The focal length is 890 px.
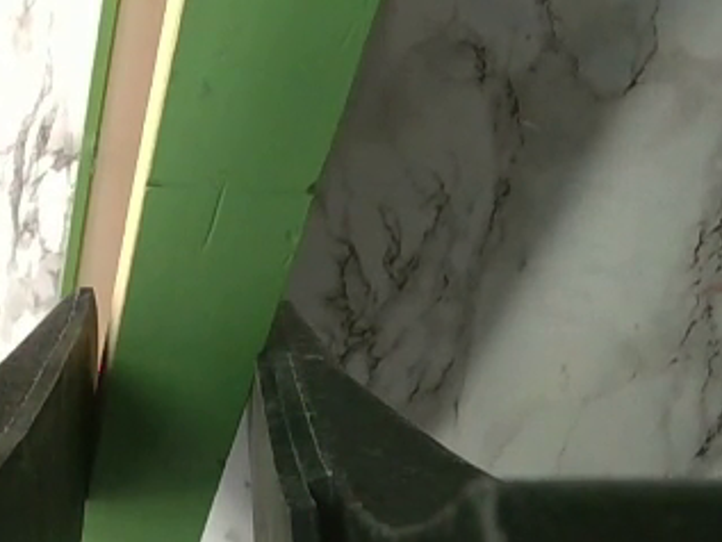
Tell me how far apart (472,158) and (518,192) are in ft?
0.076

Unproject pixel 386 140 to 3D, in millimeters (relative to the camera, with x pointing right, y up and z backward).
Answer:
(10, 55, -376)

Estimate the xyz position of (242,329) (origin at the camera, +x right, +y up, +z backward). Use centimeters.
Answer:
(-1.5, -0.7, -11.5)

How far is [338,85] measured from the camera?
0.312ft

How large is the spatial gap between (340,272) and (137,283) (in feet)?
0.971

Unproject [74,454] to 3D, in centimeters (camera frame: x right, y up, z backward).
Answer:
(-3.5, -2.2, -10.6)

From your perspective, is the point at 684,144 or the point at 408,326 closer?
the point at 684,144

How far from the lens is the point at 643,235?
31.0 centimetres

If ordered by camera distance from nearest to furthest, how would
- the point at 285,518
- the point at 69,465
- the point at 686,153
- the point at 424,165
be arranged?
the point at 285,518
the point at 69,465
the point at 686,153
the point at 424,165

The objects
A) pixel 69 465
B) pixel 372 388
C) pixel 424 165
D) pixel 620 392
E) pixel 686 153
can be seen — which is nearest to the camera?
pixel 69 465

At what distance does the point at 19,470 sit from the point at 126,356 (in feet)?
0.113

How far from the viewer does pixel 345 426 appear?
9.1cm

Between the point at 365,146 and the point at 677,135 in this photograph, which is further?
the point at 365,146

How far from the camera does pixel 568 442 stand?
33.7cm

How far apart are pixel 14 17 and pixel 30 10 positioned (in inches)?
0.93

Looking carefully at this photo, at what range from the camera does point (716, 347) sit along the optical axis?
30.0 centimetres

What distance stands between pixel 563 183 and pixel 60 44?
14.11 inches

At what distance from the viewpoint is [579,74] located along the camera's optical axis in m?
0.317

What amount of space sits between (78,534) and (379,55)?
0.970 ft

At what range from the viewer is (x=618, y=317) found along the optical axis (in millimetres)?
319

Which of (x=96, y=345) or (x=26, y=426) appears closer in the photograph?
(x=26, y=426)

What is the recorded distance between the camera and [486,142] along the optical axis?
0.345m

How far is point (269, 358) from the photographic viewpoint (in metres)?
0.112
